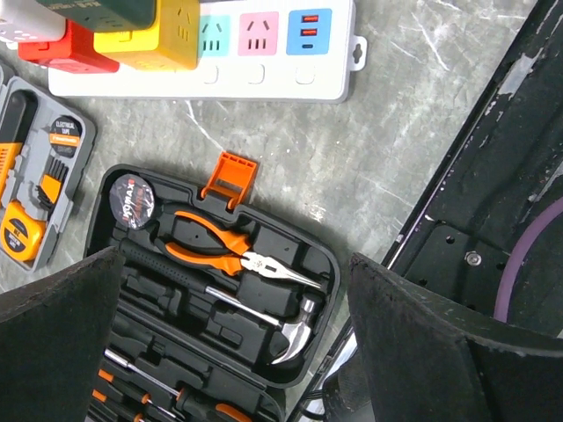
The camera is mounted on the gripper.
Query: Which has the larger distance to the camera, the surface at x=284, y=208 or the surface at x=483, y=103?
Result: The surface at x=284, y=208.
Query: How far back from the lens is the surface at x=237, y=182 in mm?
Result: 354 mm.
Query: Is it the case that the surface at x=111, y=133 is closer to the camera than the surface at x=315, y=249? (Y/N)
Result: N.
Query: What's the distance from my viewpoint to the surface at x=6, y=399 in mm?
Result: 73 mm.
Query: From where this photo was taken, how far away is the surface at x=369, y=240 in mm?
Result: 337 mm.
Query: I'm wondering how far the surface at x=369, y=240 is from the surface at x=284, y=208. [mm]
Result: 80 mm.
